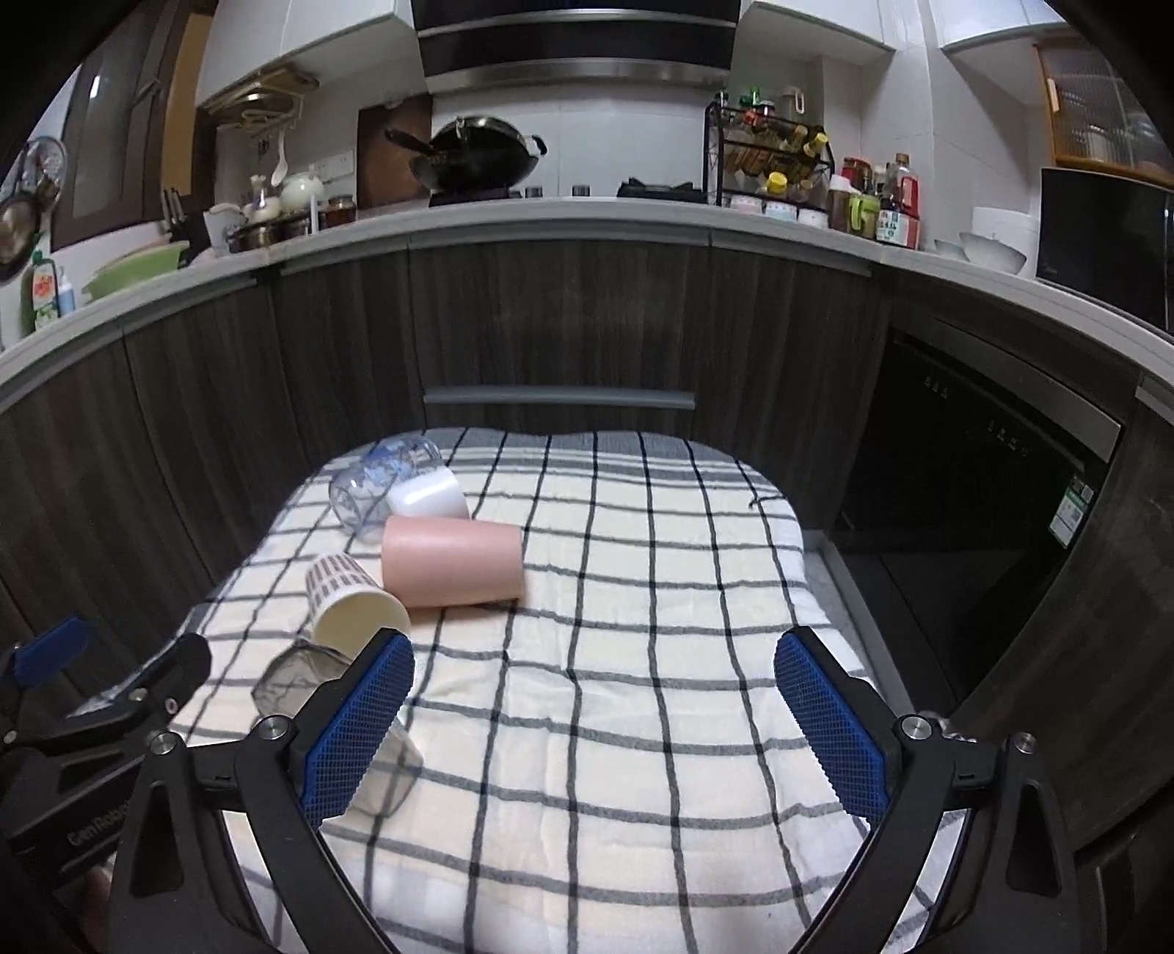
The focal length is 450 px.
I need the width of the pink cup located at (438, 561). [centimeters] Around 6.6 centimeters across.
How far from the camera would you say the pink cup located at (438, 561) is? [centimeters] 31.3 centimeters from the camera.
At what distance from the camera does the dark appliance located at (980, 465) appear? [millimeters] Approximately 498 millimeters.
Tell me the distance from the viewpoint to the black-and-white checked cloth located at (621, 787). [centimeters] Somewhere near 22.7 centimeters.
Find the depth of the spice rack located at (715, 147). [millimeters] Roughly 899 millimeters.
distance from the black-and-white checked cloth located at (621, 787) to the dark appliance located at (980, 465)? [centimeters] It's about 67.2 centimeters.
